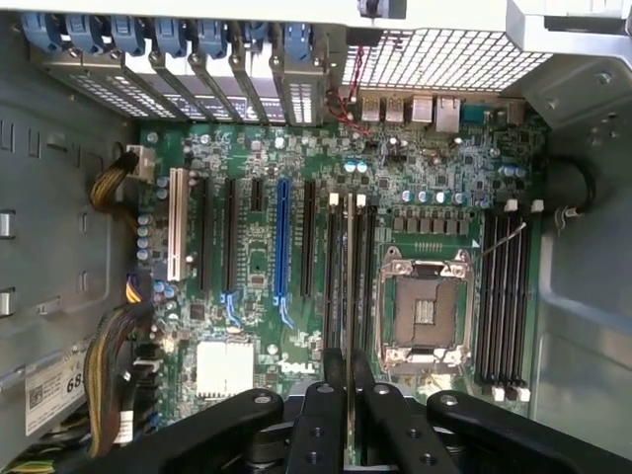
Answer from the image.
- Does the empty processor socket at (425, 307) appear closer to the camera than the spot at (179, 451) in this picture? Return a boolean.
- False
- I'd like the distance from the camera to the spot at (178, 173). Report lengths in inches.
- Looking through the camera, the spot at (178, 173) is about 11.5 inches away.
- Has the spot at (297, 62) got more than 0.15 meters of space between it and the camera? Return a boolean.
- True
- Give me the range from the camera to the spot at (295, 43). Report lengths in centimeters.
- In camera coordinates, the spot at (295, 43) has a depth of 18.1 centimeters.
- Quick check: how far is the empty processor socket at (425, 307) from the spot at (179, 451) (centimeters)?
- The straight-line distance between the empty processor socket at (425, 307) and the spot at (179, 451) is 26.1 centimeters.
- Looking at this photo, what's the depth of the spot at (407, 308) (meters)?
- From the lens, the spot at (407, 308) is about 0.310 meters away.
